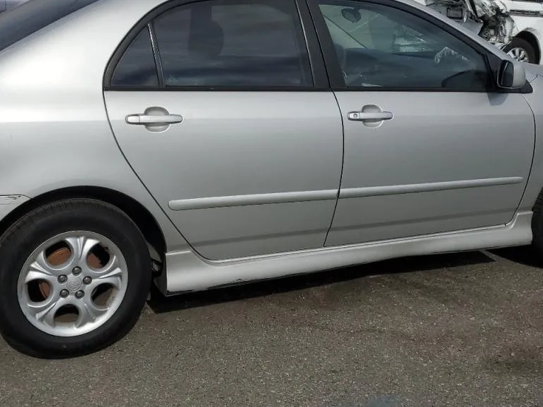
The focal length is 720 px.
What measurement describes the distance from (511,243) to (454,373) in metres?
1.18

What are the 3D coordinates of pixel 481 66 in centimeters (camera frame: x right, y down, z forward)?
(109, -72, 386)

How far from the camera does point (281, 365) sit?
3.16 meters

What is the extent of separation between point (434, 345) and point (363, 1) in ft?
5.56

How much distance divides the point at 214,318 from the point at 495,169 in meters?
1.65

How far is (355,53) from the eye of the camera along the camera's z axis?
3.60 m

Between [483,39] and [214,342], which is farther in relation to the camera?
[483,39]

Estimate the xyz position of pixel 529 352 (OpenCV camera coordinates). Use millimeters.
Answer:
(1145, 658, 3409)

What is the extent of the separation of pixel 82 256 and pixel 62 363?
19.0 inches

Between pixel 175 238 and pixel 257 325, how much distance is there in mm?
633

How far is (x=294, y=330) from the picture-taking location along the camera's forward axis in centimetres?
346

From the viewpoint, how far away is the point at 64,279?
296 centimetres

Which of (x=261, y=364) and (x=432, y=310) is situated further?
(x=432, y=310)

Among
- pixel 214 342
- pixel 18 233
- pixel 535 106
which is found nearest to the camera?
pixel 18 233

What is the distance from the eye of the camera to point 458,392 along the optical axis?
3.05 metres

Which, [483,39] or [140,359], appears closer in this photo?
[140,359]

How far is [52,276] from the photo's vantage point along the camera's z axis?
9.60 feet

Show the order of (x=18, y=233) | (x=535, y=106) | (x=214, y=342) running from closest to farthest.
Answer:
1. (x=18, y=233)
2. (x=214, y=342)
3. (x=535, y=106)

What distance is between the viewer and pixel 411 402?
9.69ft

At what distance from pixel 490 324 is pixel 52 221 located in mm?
2156

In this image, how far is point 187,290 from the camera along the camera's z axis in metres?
3.27

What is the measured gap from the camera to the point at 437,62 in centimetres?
380

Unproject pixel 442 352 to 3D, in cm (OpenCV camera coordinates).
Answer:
(75, 66, 336)
